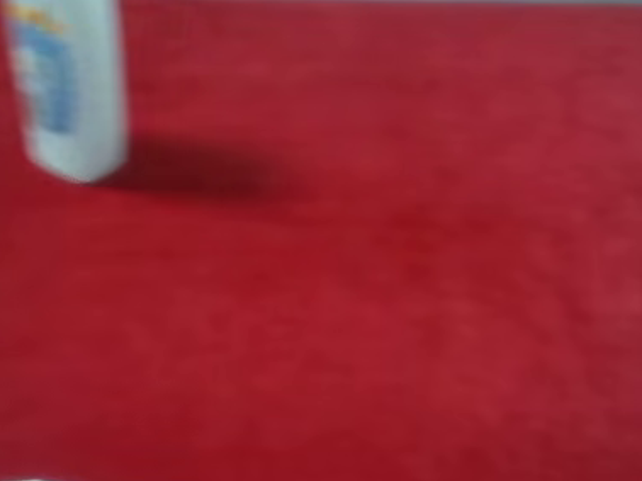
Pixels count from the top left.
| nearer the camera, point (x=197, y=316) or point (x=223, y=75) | point (x=197, y=316) |
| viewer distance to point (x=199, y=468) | 43.2 centimeters |
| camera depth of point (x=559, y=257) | 53.1 centimeters |
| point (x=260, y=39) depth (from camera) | 64.1 centimeters |
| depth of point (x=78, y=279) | 49.9 centimeters |
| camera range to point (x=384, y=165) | 56.9 centimeters |
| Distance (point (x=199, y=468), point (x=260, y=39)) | 30.3 centimeters |
